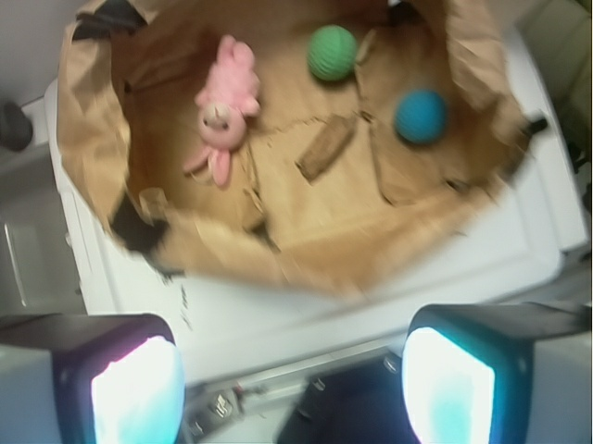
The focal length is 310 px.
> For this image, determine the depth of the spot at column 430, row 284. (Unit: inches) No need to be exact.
~10 in
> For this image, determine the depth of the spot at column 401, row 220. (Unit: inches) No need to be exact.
~10 in
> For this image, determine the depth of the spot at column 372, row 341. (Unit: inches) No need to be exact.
~10 in
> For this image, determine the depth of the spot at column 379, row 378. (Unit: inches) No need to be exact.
~9 in
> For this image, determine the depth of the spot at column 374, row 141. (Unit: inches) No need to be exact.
~10 in
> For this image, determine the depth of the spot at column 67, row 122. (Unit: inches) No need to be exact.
~6 in
